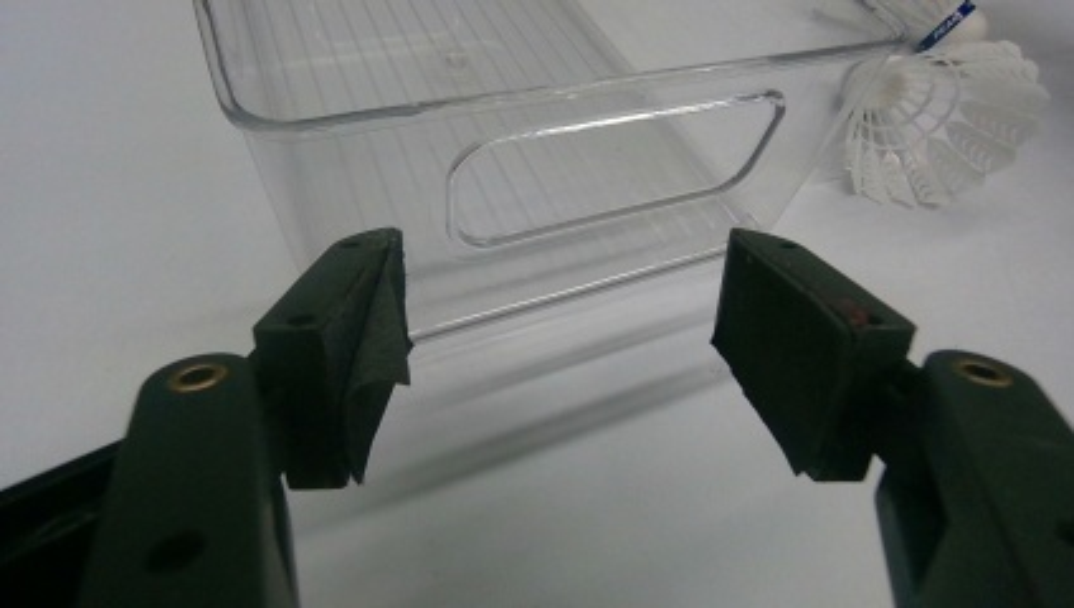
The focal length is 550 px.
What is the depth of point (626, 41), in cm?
26.9
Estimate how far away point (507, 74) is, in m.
0.239
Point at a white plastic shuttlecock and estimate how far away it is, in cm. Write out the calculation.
Position in the image: (953, 102)
Edge pixels: (947, 46), (947, 201)
Span in the image = 201 - 46 = 155 px
Real span: about 6.0 cm
Distance from the camera = focal length * real span / span in the image = 550 * 6.0 / 155 = 21.3 cm
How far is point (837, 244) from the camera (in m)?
0.206
